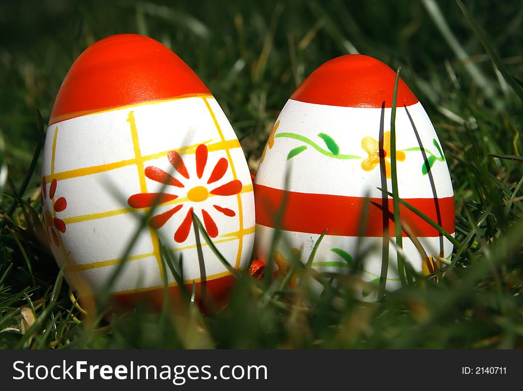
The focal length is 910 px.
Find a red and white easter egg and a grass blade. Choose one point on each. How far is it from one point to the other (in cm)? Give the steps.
Red and white easter egg: pixel (141, 165), depth: about 18.9 cm
Grass blade: pixel (396, 184), depth: about 19.0 cm
Difference across the image: about 5.3 cm
Depth difference = 19.0 - 18.9 = 0.1 cm
Straight-line distance = sqrt(difference across the image^2 + depth difference^2) = sqrt(5.3^2 + 0.1^2) = 5.3 cm
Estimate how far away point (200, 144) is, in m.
0.194
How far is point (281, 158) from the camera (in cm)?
20.3
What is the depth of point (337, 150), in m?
0.196
